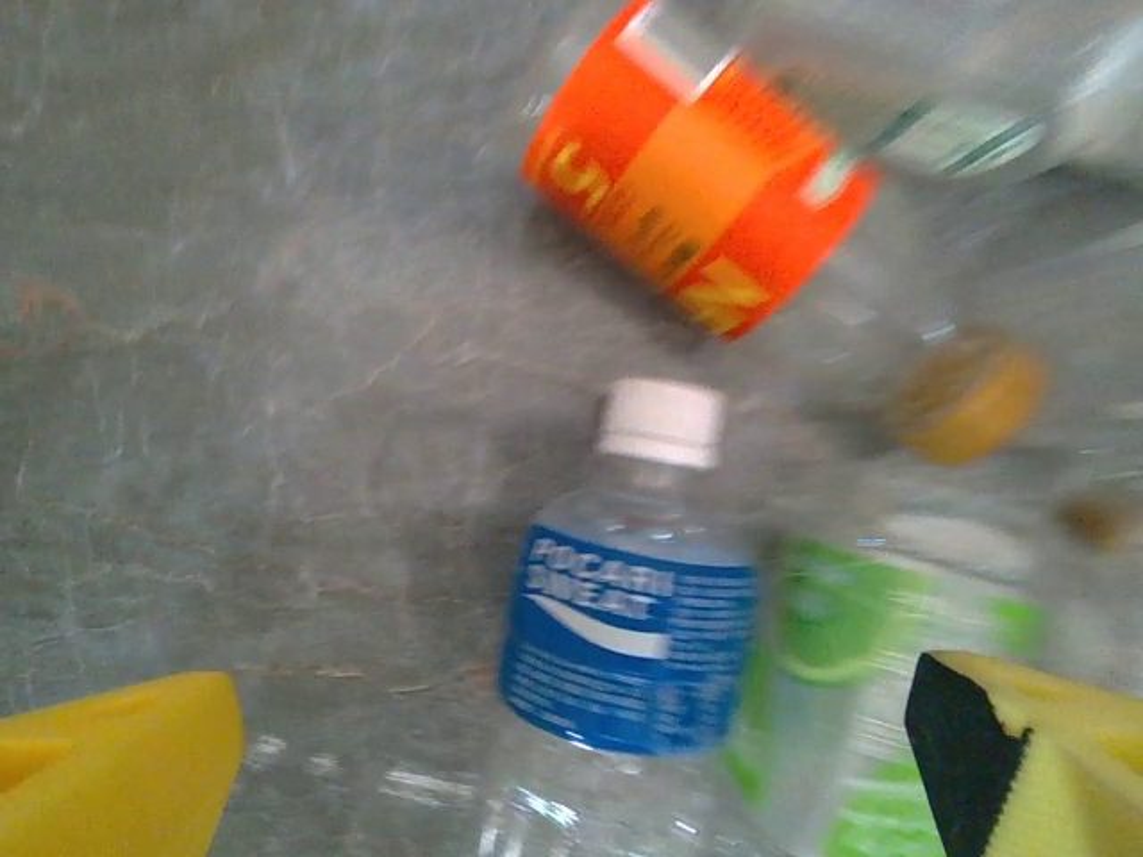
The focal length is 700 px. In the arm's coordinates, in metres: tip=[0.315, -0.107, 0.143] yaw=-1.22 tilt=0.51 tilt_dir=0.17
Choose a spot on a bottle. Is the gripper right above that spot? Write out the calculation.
Bottle: at (633, 616)
Spot straight below the gripper: (544, 590)
Gap right in the image: about 0.019 m
Gap up in the image: about -0.005 m
Image right, in the arm's axes = (cos(yaw), sin(yaw)) = (cos(-1.22), sin(-1.22)) = (0.344, -0.939)
Image up, in the arm's axes = (-sin(yaw), cos(yaw)) = (0.939, 0.344)
Move = gap right * image right + gap up * image up = 0.019 * (0.344, -0.939) + (-0.005) * (0.939, 0.344) = (0.002, -0.020) m
New position = tip + move = (0.315, -0.107) + (0.002, -0.020) = (0.317, -0.127) m
Length of the move = sqrt(0.002^2 + (-0.020)^2) = 0.02010 m
Lined up (within 0.02 m)? 0.02010 >= 0.02, so no
